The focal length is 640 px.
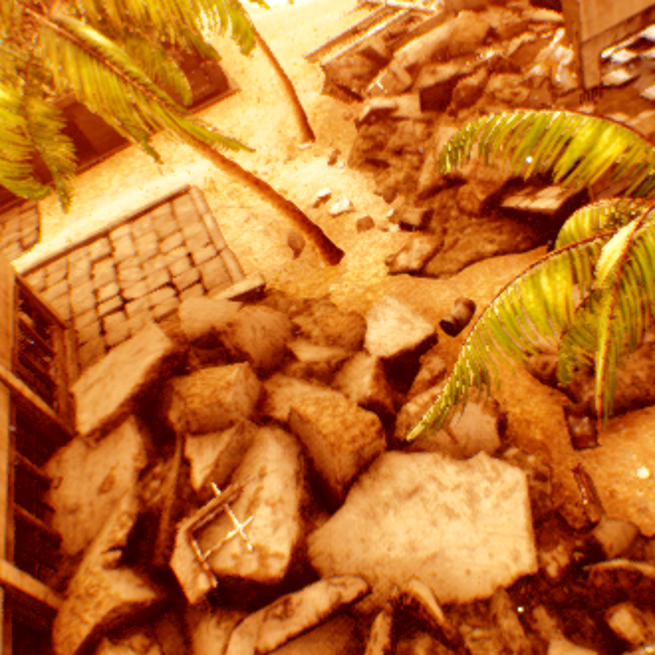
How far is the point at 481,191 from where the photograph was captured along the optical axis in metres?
16.6

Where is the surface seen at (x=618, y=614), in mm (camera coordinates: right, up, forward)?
(4537, -4421, 9738)

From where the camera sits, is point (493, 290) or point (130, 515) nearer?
point (130, 515)

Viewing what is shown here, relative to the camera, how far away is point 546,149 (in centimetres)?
564

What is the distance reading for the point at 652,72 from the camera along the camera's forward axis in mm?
12350

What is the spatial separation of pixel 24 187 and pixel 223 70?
70.8 feet

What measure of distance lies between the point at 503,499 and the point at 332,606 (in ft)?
11.6

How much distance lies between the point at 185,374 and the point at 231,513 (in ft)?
14.1

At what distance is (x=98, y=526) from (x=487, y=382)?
384 inches

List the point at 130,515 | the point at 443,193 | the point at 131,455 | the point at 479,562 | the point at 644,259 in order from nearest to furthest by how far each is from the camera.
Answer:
the point at 644,259 → the point at 479,562 → the point at 130,515 → the point at 131,455 → the point at 443,193

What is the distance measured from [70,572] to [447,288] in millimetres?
10191

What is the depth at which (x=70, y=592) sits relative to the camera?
12.4 m

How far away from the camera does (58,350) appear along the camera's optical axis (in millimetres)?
18878

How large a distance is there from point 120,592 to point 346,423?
465cm

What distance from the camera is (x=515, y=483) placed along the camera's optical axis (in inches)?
460

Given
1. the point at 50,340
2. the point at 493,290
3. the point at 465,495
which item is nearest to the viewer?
the point at 465,495

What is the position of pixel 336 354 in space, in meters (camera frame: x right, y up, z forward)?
(0.28, -0.60, 15.26)

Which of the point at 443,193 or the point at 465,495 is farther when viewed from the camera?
the point at 443,193

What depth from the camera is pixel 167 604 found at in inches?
456

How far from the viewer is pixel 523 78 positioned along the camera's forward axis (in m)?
18.8

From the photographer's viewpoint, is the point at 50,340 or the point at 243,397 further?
the point at 50,340

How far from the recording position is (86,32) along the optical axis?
1282 centimetres

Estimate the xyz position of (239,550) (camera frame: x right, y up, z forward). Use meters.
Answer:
(-1.43, -3.73, 11.13)
